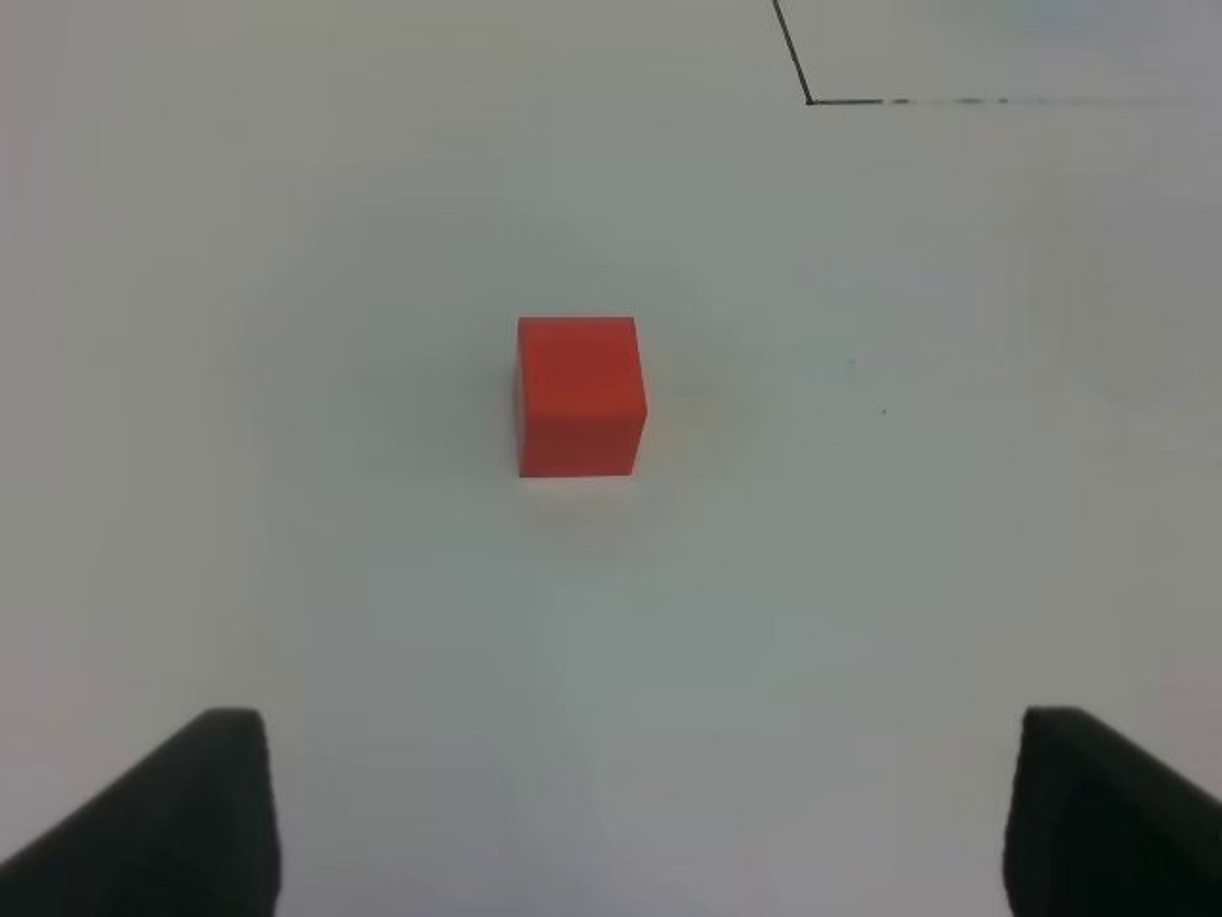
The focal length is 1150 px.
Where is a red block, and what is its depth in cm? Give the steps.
Location: (579, 363)
Opposite edges: (582, 318), (582, 474)
Span in the image = 474 - 318 = 156 px
Physical span ≈ 5.4 cm
Depth = focal length × physical span / span in the image = 1150 × 5.4 / 156 = 39.8 cm
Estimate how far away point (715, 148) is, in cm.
50.9
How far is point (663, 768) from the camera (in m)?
0.351
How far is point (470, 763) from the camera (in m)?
0.346
